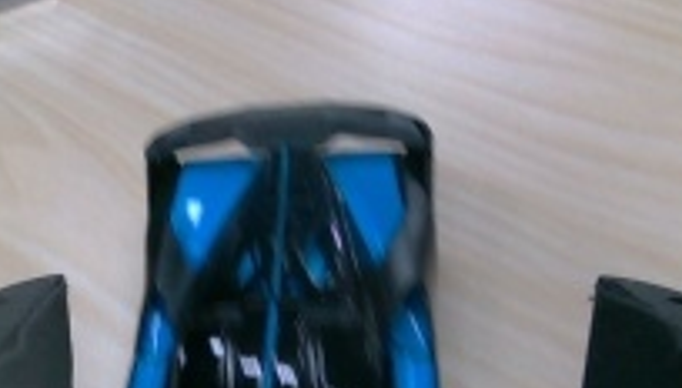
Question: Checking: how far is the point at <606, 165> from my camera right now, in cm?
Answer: 20.8 centimetres

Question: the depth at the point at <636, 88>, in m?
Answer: 0.229 metres

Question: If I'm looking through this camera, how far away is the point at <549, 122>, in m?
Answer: 0.221 metres

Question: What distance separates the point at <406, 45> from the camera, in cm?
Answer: 25.0 centimetres

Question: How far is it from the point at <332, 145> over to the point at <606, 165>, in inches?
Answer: 3.3 inches

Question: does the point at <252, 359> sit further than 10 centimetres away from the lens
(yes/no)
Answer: yes

